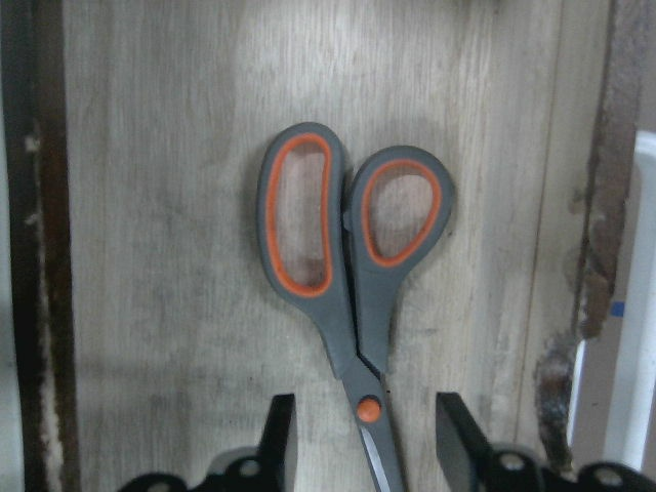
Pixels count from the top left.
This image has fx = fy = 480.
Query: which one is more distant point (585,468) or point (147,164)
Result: Point (147,164) is further.
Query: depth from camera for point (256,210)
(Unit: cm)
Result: Somewhere near 19cm.
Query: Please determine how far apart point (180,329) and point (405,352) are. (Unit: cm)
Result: Just about 10cm.
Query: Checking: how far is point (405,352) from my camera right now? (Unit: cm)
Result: It's 20cm away.
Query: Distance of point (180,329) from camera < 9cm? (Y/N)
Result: N.
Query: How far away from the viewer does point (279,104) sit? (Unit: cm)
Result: It's about 19cm away.
